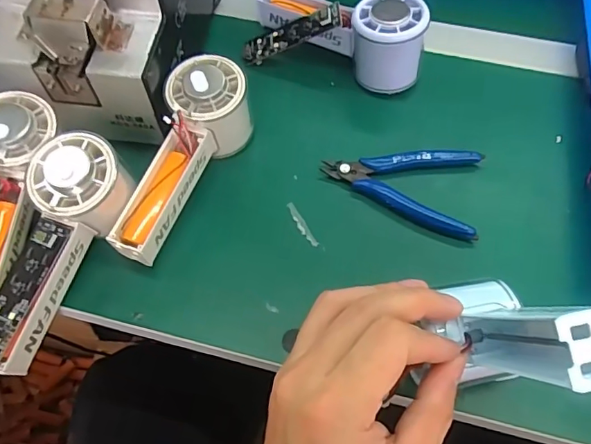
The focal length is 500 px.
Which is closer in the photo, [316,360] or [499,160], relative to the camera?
[316,360]

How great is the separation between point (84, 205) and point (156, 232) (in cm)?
4.8

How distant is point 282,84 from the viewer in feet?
1.405

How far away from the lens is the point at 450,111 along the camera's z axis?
427 mm

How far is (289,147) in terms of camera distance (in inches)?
15.50

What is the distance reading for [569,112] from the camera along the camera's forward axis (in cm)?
42.1

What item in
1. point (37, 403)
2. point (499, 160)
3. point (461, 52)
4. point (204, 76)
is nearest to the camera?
point (204, 76)

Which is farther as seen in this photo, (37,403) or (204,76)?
(37,403)

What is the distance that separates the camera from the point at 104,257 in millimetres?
346

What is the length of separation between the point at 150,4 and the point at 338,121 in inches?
6.43

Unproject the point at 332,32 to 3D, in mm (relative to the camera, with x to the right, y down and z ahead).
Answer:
(31, -156, 416)

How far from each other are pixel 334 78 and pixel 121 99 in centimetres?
18.0

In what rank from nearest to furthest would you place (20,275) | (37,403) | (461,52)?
(20,275), (461,52), (37,403)

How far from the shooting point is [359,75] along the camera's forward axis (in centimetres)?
42.3

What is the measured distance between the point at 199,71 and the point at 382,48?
148mm

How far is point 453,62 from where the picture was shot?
0.449m

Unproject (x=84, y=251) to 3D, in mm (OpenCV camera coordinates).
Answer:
(-140, 20, 336)

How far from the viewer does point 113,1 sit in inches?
13.50

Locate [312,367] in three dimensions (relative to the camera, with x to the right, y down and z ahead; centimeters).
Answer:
(0.8, 6.8, 23.4)

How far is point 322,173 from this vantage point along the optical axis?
0.381 metres

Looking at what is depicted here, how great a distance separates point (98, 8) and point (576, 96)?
0.382 metres

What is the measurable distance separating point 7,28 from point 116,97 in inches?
3.46
